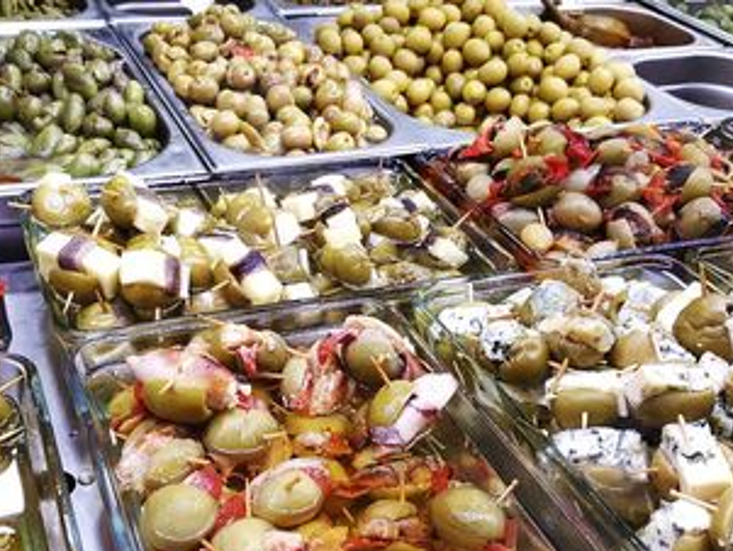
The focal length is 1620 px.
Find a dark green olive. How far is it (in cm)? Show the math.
Location: (466, 518)
Endpoints: (432, 503), (502, 532)
Span in pixels = √((502 - 432)² + (532 - 503)²) = 76 px
Actual span ≈ 2.7 cm
Distance = focal length · actual span / span in pixels = 1620 · 2.7 / 76 = 57.6 cm
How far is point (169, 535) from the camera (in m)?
0.564
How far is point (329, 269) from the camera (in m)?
0.746
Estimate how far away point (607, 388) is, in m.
0.618
